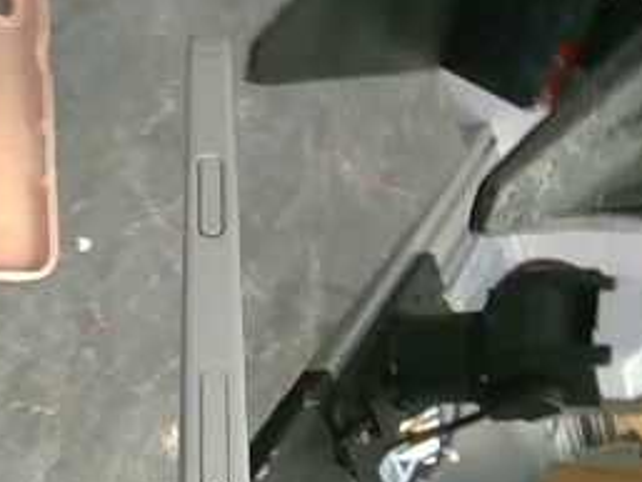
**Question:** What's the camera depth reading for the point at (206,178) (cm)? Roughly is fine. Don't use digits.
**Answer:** fourteen centimetres

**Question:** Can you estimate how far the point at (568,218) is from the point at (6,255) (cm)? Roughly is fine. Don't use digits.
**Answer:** twenty-four centimetres

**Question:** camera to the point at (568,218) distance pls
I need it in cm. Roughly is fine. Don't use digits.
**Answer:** twenty-three centimetres

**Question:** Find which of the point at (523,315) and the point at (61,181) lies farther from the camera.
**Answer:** the point at (523,315)

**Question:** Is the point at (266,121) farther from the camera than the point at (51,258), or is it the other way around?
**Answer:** the point at (266,121)

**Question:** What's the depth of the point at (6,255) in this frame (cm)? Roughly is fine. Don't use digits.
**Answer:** thirty-nine centimetres

